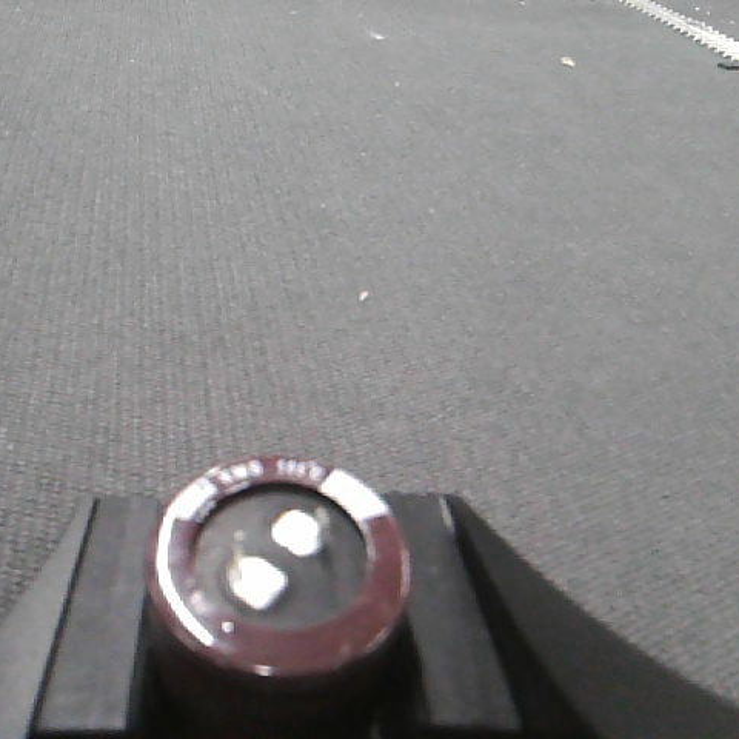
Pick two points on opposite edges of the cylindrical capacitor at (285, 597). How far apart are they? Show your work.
Physical size ≈ 2.7 cm
Endpoints: (150, 597), (405, 597)
Size in pixels = 405 − 150 = 255 px
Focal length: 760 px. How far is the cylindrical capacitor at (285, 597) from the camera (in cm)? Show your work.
Distance = focal length × physical size ÷ size in pixels = 760 × 2.7 ÷ 255 = 8.0 cm
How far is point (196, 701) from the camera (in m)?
0.078
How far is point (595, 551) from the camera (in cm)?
14.6
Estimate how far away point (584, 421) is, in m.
0.181
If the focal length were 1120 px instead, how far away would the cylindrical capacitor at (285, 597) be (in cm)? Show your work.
Distance = focal length × physical size ÷ size in pixels = 1120 × 2.7 ÷ 255 = 11.9 cm
